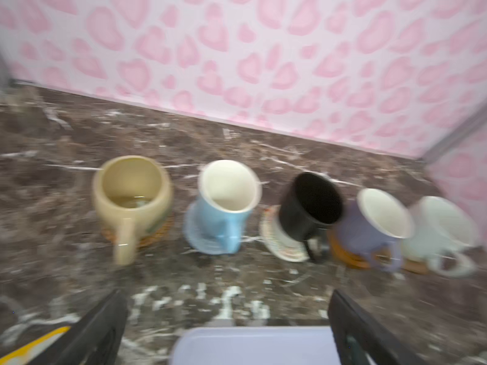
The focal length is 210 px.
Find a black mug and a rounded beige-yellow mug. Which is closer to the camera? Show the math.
Black mug: at (312, 207), depth ≈ 36.9 cm
Rounded beige-yellow mug: at (132, 184), depth ≈ 31.9 cm
Compare the depths: 31.9 < 36.9
Closer to the camera: rounded beige-yellow mug
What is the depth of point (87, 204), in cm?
33.6
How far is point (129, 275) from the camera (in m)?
0.291
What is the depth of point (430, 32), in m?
0.431
